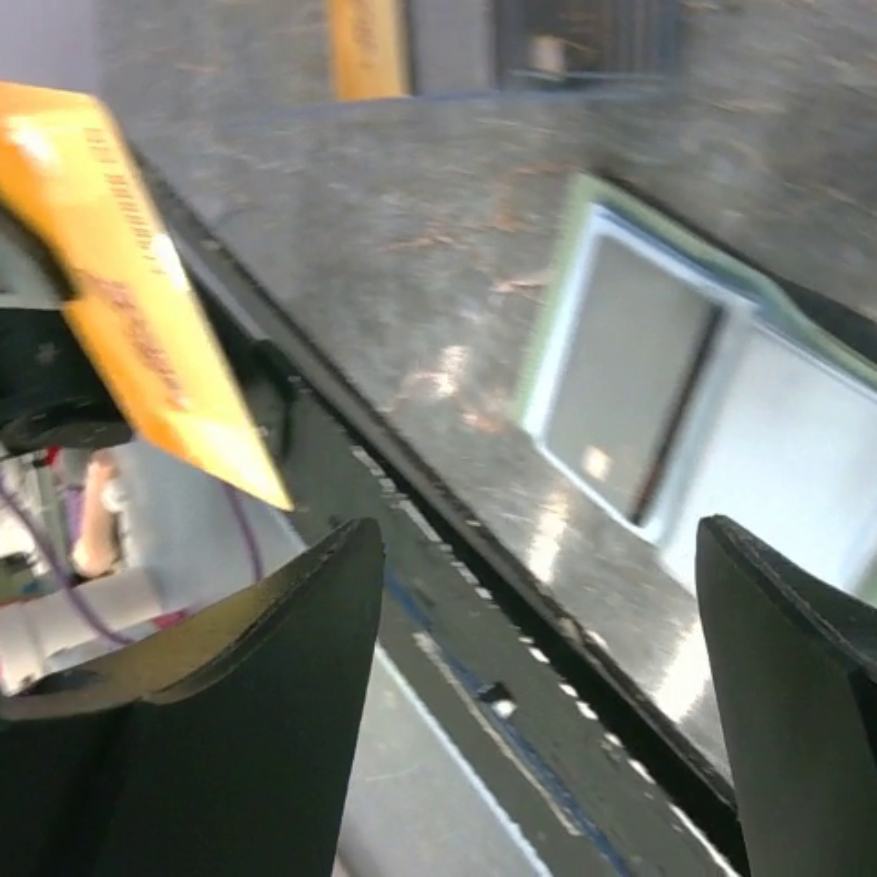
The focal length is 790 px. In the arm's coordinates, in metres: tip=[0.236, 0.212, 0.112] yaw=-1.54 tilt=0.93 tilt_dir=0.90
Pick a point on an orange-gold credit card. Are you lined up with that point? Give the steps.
Orange-gold credit card: at (41, 141)
Going straight down, the gripper lands at: (797, 420)
Offset right in the picture ≈ -0.061 m
Offset up in the picture ≈ 0.070 m
Picture right, in the arm's axes = (cos(yaw), sin(yaw)) = (cos(-1.54), sin(-1.54)) = (0.031, -1.000)
Picture up, in the arm's axes = (-sin(yaw), cos(yaw)) = (1.000, 0.031)
Move = offset right × picture right + offset up × picture up = -0.061 × (0.031, -1.000) + 0.070 × (1.000, 0.031) = (0.068, 0.063) m
New position = tip + move = (0.236, 0.212) + (0.068, 0.063) = (0.304, 0.275) m
Length of the move = √(0.068² + 0.063²) = 0.093 m
Lined up (within 0.02 m)? 0.093 ≥ 0.02, so no
